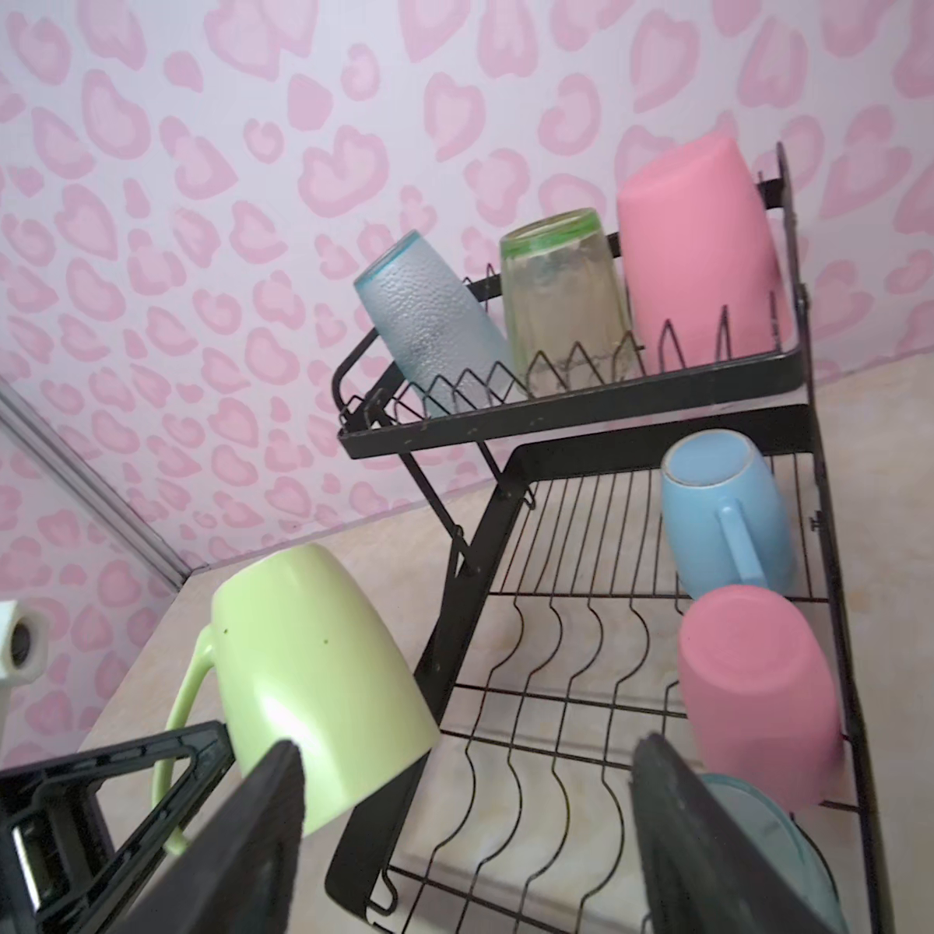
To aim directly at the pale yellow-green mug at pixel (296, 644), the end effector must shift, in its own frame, down.
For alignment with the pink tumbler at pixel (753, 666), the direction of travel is right.
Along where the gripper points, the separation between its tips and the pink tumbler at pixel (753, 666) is 12 cm.
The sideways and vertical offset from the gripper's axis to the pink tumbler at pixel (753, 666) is 14 cm to the right and 10 cm down.
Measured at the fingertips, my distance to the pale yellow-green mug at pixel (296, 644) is 14 cm.
